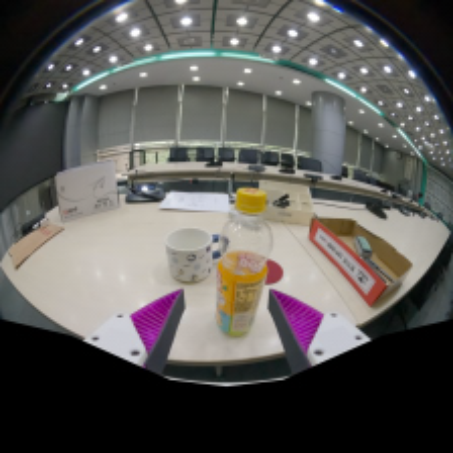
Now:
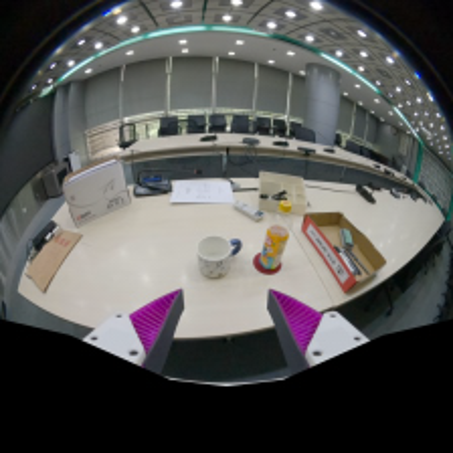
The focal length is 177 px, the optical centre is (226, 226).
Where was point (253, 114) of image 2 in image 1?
[262, 148]
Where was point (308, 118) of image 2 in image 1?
[314, 149]
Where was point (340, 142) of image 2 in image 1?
[347, 175]
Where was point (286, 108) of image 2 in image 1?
[293, 142]
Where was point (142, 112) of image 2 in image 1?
[153, 139]
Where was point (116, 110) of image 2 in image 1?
[127, 134]
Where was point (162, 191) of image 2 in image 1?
[155, 199]
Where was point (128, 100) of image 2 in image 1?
[140, 125]
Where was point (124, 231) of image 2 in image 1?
[103, 229]
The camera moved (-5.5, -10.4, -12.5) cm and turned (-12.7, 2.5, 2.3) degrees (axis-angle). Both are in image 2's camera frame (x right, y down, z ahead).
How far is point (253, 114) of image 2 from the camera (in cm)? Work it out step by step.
Match in image 1: (262, 148)
Lens distortion: too large to triangulate
Depth by eye ≈ 481.6 cm
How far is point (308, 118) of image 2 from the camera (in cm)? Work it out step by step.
Match in image 1: (314, 149)
Lens distortion: too large to triangulate
Depth by eye ≈ 363.4 cm
